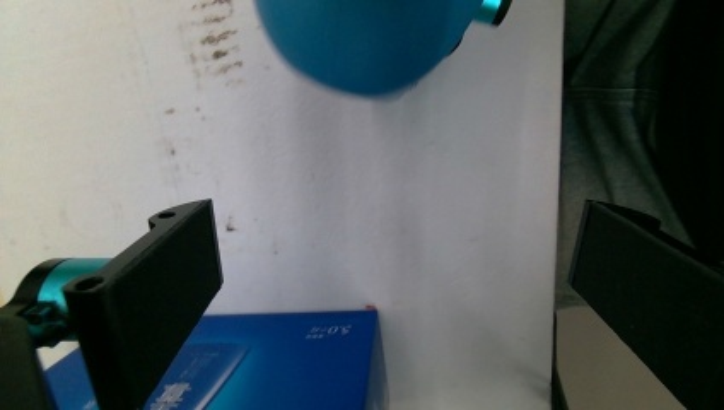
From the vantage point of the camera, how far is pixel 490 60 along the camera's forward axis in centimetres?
25.5

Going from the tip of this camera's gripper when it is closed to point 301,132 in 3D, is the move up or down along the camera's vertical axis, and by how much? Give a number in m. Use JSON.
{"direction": "up", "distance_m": 0.063}

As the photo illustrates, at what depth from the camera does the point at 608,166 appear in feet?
1.240

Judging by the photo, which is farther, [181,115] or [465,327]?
[465,327]

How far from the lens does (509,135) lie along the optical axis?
0.874 ft

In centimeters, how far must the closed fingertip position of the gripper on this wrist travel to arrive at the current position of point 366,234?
18.5

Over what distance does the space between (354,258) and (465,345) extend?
12.2 centimetres

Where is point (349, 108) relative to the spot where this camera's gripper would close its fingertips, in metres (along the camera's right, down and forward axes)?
(-0.019, -0.079, 0.160)

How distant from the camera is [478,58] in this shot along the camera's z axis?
255 millimetres

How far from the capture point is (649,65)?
1.084 feet

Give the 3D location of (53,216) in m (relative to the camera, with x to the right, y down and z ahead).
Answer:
(-0.274, 0.010, 0.327)

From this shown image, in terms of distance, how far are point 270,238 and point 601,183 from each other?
13.38 inches

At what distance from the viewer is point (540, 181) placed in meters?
0.273

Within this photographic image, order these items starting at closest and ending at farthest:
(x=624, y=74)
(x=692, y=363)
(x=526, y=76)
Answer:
(x=692, y=363), (x=526, y=76), (x=624, y=74)

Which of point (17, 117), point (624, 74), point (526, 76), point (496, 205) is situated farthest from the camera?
point (624, 74)

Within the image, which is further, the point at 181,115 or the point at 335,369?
the point at 181,115

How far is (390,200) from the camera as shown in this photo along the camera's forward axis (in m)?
0.288

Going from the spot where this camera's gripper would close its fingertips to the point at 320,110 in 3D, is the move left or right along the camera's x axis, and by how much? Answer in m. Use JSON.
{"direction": "left", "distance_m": 0.041}

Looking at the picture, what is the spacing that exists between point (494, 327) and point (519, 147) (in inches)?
5.85

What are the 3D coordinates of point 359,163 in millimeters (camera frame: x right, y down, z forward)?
(-2, -32, 283)

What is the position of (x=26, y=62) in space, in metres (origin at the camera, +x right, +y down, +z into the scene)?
(-0.266, -0.113, 0.292)

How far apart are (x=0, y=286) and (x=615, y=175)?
2.027 feet

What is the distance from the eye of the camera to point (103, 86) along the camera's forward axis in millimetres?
289

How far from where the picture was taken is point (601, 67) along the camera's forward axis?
0.360 m

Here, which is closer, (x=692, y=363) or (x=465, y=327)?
(x=692, y=363)

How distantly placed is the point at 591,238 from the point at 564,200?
350mm

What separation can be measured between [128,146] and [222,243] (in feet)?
0.358
